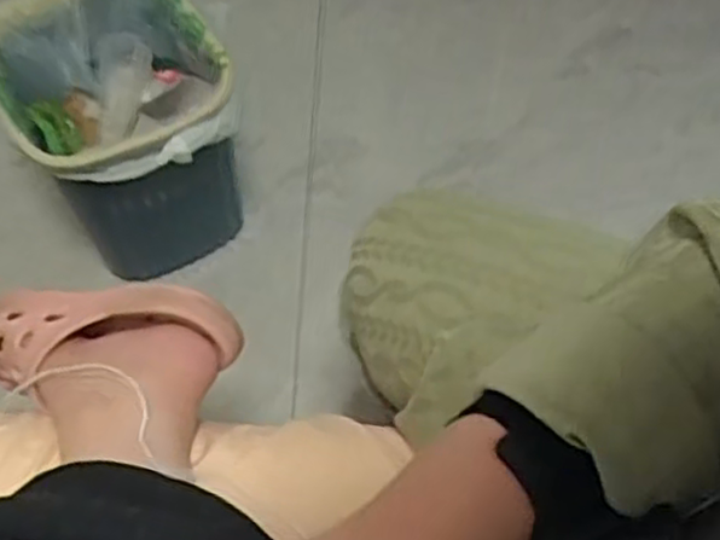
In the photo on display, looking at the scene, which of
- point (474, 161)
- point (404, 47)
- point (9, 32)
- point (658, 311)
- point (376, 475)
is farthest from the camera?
point (404, 47)

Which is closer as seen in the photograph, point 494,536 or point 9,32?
point 494,536

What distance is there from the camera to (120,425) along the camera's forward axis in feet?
1.82

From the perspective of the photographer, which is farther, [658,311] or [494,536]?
[658,311]

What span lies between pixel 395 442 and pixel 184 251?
61.6 centimetres

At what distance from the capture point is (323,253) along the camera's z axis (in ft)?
3.45

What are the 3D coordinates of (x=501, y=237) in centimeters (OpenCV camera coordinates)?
(9.2, -2.1, 55.2)

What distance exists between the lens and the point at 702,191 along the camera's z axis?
149.0 cm

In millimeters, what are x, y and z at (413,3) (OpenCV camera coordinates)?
(84, -411, 1351)

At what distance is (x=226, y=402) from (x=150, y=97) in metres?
0.39

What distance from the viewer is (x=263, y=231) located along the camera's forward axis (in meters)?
1.21

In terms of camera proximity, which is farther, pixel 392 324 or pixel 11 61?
pixel 11 61

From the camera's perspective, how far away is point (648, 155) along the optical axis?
4.622 feet

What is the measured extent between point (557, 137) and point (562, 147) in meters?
0.02

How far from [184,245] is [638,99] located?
744 mm

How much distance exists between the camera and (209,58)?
0.98 m

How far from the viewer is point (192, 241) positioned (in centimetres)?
112.5

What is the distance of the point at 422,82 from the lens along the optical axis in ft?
4.67

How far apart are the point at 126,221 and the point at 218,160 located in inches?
5.79

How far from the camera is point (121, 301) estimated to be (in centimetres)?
63.0

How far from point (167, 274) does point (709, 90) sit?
912 mm

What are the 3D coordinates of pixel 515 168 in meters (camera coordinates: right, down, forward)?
(0.243, -0.158, 1.343)

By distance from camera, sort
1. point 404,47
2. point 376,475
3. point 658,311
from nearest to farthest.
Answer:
point 658,311
point 376,475
point 404,47
